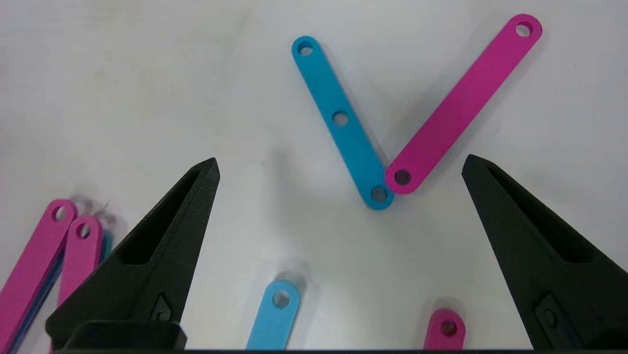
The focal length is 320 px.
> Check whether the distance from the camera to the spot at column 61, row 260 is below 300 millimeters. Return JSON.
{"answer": true}
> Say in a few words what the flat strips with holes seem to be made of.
Probably plastic
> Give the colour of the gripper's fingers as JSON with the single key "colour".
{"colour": "black"}
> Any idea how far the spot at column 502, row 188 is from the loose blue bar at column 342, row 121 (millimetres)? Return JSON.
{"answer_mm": 112}
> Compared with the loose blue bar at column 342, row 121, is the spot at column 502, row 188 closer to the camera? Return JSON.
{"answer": true}
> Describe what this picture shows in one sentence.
A gripper's two black fingers reach over a pale surface where several flat pink and blue bars with round holes lie, two of them meeting in a V shape near the middle.
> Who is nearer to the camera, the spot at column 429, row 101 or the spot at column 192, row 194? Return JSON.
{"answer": "spot at column 192, row 194"}
